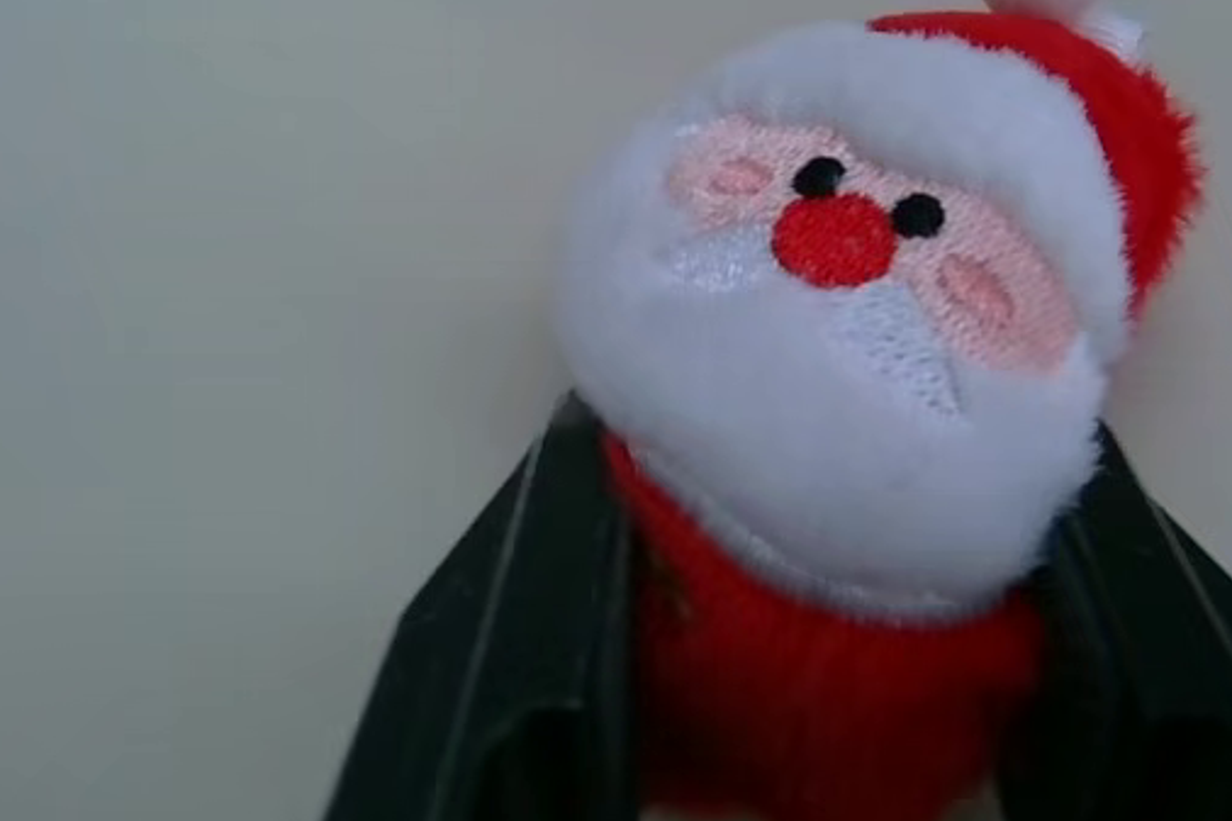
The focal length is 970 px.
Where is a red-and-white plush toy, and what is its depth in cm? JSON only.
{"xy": [858, 278], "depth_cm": 7.2}
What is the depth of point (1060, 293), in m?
0.07
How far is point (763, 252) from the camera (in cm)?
7.5
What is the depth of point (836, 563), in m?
0.07
